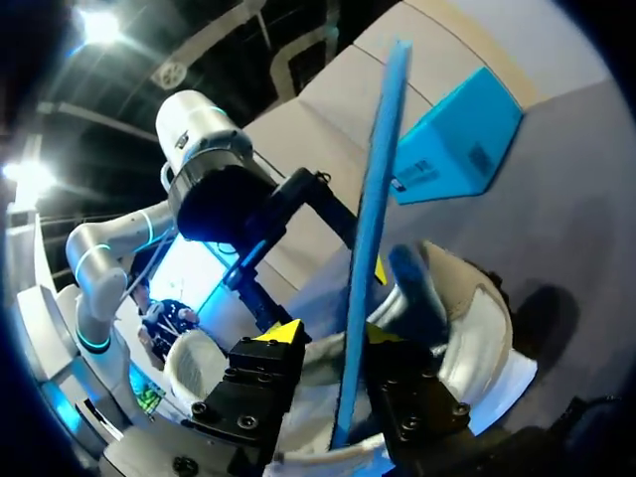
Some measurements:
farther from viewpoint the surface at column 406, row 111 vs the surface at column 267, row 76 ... The surface at column 267, row 76
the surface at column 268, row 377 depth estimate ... 0.07 m
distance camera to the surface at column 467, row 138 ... 0.24 m
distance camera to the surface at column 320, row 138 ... 1.64 m
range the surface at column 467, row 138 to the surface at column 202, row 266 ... 2.11 m
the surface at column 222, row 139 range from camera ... 0.17 m
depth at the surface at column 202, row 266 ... 1.73 m
